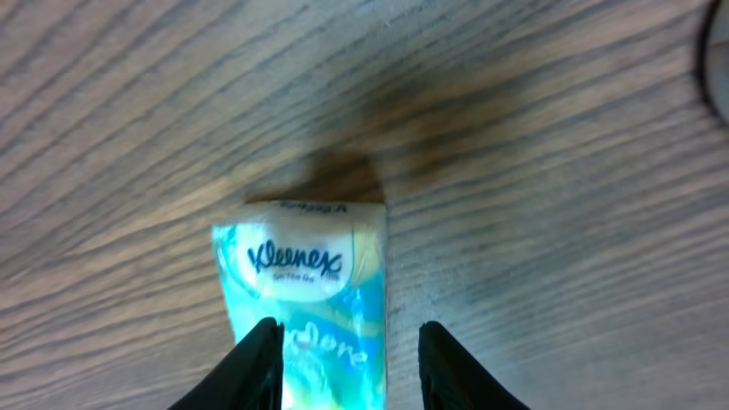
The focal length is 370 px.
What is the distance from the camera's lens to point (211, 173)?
13.2cm

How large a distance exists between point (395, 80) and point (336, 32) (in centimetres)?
2.3

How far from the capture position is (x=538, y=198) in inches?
4.91

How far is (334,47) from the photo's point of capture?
114 millimetres

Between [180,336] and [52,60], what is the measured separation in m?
0.115

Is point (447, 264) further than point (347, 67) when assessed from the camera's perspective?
Yes

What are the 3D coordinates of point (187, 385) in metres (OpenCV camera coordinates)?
(-0.080, 0.084, 0.169)

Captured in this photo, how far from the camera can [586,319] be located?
138mm

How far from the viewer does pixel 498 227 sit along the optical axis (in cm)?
12.9

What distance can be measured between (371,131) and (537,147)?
0.054 meters

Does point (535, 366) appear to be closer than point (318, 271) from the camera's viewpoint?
No

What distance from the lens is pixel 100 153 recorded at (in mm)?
133

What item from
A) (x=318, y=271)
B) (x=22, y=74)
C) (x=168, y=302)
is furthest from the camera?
(x=168, y=302)

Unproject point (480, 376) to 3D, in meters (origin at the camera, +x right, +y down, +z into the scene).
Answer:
(0.021, 0.031, 0.065)

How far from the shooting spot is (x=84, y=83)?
12.5 centimetres

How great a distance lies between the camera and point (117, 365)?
16.9cm

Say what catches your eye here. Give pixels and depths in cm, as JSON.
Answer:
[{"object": "teal Kleenex tissue pack", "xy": [304, 302], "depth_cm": 10.5}]

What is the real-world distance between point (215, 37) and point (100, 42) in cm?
4.0
